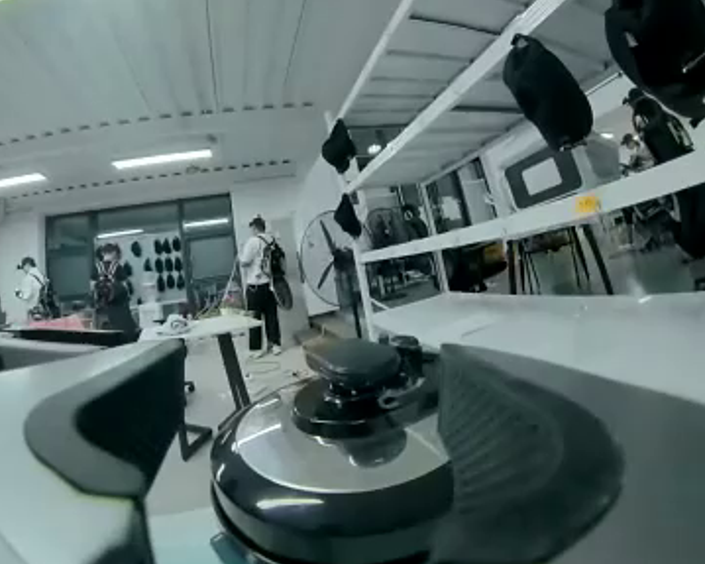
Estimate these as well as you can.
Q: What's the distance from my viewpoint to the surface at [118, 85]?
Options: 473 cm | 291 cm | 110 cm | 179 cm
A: 179 cm
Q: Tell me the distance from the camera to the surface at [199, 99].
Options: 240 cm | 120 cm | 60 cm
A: 240 cm
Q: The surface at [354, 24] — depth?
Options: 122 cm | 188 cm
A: 188 cm
